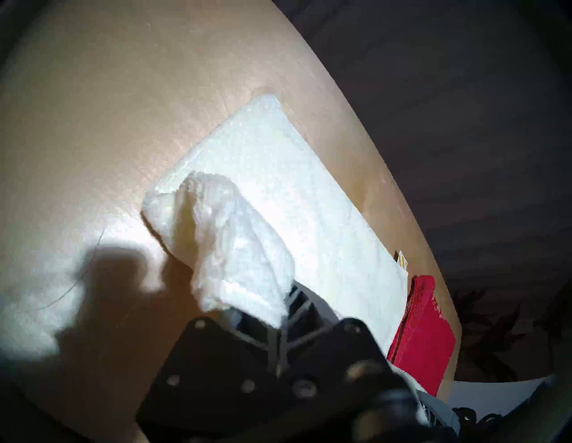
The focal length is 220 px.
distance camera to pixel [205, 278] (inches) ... 3.5
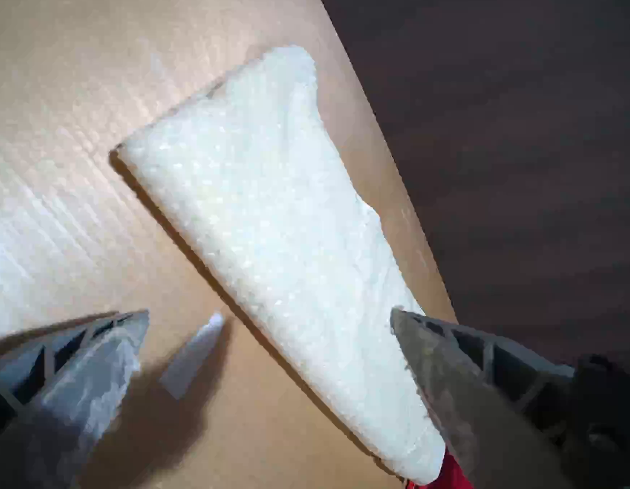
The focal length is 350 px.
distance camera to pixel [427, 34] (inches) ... 31.1
